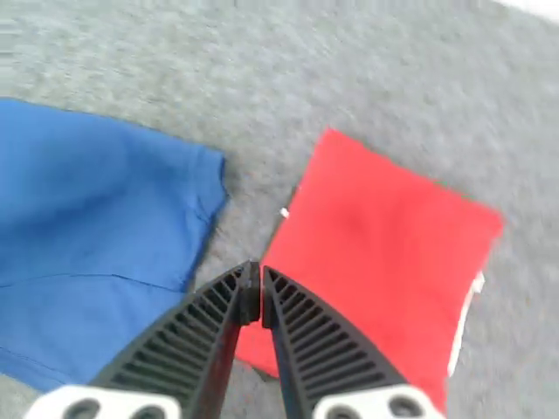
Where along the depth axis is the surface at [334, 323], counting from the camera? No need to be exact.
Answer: Maybe 10 centimeters.
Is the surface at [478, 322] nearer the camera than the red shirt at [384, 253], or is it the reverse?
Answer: The closer one is the red shirt at [384, 253].
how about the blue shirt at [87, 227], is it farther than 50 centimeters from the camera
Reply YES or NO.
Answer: NO.
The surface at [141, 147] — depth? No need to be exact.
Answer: Close to 31 centimeters.
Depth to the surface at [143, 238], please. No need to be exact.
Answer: 30 centimeters, roughly.
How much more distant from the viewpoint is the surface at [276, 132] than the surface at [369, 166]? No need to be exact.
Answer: Close to 6 centimeters.
